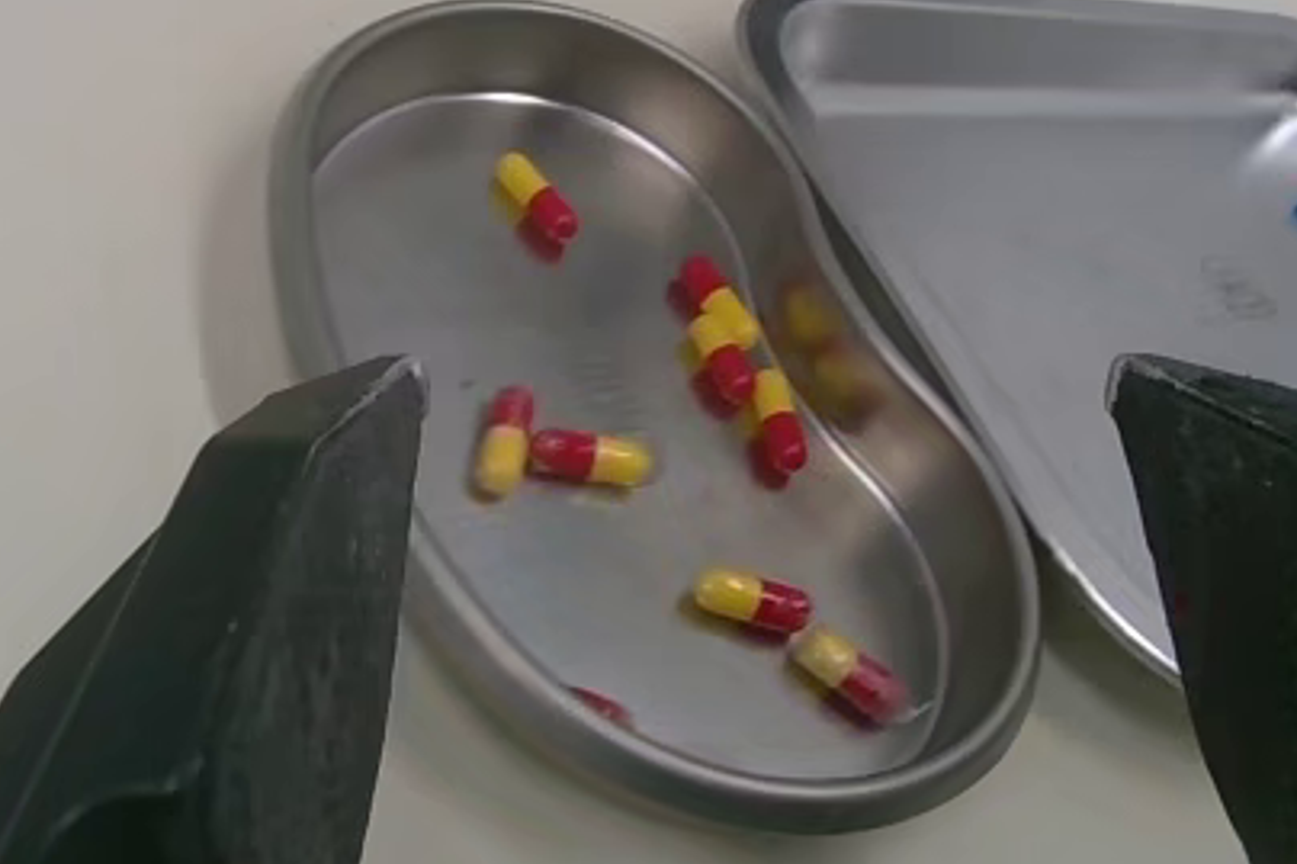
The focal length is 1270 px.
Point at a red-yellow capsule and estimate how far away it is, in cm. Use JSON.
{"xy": [730, 595], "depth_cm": 21.4}
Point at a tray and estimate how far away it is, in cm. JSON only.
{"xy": [550, 589], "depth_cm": 21.0}
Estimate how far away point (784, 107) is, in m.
0.289
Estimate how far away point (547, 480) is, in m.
0.225
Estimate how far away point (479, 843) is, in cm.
17.9
